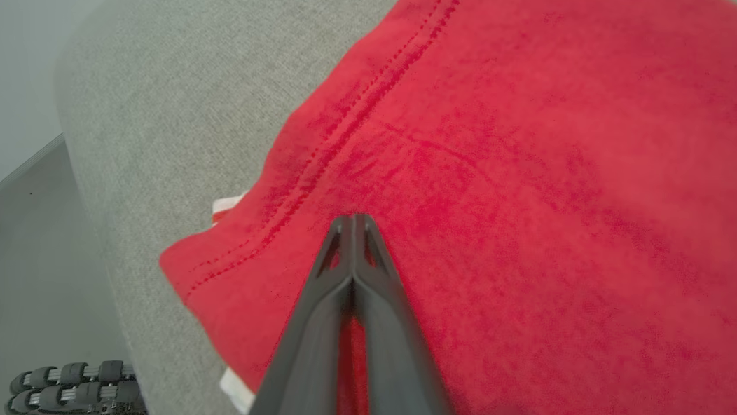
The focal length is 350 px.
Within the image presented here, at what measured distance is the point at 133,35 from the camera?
0.236 metres

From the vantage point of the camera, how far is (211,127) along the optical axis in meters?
0.172

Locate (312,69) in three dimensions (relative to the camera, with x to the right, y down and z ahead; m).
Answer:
(-0.028, -0.069, 0.167)

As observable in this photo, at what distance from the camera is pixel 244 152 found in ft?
0.519

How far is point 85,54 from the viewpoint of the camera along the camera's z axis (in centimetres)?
24.7

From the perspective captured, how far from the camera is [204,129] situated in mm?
174

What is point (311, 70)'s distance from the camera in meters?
0.167

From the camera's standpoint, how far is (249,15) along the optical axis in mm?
205

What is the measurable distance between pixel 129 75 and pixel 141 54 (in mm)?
18

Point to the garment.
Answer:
(556, 155)

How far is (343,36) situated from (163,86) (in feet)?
0.386

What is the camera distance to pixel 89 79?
23.0 cm

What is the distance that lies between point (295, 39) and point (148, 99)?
101 mm

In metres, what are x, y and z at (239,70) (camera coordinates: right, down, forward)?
(-0.072, -0.077, 0.185)

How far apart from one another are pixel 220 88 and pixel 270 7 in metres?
0.065
